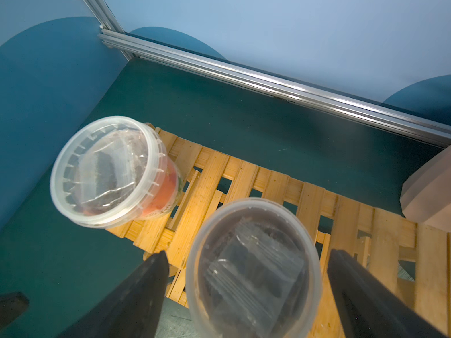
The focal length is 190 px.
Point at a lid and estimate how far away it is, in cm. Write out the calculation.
Location: (108, 167)
Opposite edges: (72, 136), (140, 204)
Size in pixels = √((140 − 72)² + (204 − 136)²) = 96 px
Actual size ≈ 6.4 cm
Depth = focal length × actual size / size in pixels = 190 × 6.4 / 96 = 12.7 cm
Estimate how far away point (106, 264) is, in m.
0.420
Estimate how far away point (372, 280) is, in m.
0.072
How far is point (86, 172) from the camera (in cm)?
12.2
